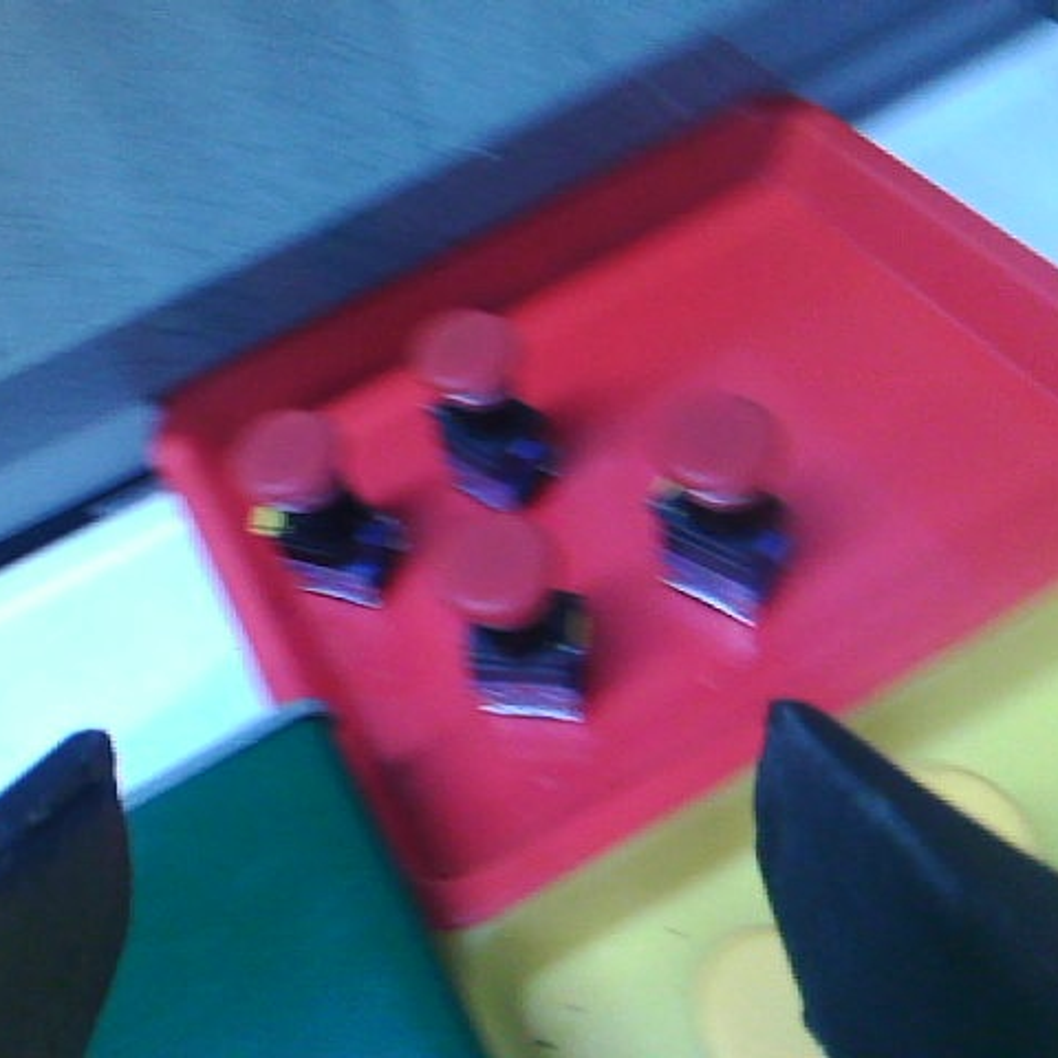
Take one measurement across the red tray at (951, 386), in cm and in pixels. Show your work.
True span ≈ 31.4 cm
Edge pixels: (273, 690), (1026, 249)
Span in the image = √((1026 − 273)² + (690 − 249)²) = 873 px
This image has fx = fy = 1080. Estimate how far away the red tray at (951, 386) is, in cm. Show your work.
Depth = focal length × true span / span in the image = 1080 × 31.4 / 873 = 38.8 cm
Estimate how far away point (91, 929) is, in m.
0.102
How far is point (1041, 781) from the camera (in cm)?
32.7
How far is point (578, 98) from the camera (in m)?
0.422
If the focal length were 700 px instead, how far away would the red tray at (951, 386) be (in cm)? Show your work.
Depth = focal length × true span / span in the image = 700 × 31.4 / 873 = 25.2 cm
